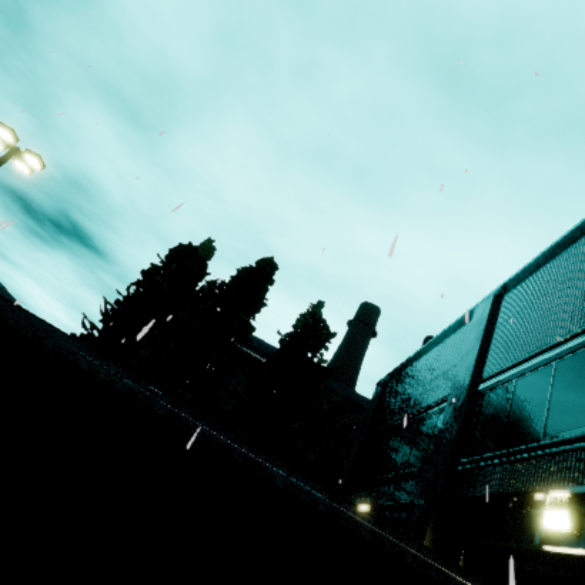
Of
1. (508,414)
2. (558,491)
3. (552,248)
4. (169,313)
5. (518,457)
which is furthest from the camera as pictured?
(169,313)

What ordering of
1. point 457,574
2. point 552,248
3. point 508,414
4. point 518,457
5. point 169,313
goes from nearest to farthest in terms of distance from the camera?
point 457,574, point 518,457, point 508,414, point 552,248, point 169,313

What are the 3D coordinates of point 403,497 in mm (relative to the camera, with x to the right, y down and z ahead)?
(2538, 4741, 11366)

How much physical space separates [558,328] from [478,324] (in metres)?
3.15

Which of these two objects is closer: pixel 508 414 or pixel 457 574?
pixel 457 574

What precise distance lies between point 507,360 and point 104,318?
20.9 metres

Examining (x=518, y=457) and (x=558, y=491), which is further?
(x=518, y=457)

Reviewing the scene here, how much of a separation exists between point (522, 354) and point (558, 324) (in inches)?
39.4

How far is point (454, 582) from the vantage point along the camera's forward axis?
14.4ft

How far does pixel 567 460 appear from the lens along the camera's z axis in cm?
642

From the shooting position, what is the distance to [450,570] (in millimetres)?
4466

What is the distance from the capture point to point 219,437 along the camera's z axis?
4.53 meters

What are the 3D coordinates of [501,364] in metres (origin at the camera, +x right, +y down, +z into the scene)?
(4.20, 1.41, 9.62)

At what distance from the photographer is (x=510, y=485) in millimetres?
7403

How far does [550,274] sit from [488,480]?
4188mm

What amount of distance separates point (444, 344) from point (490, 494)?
6931 millimetres

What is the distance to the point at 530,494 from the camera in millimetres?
6380

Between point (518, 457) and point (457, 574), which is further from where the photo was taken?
point (518, 457)

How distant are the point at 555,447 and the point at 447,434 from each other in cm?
337

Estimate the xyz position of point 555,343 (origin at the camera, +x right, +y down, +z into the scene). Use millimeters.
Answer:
(4416, 814, 8016)

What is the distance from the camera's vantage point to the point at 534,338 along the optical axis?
880cm

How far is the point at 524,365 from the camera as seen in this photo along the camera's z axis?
8.67 m

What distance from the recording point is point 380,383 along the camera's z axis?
1877 cm
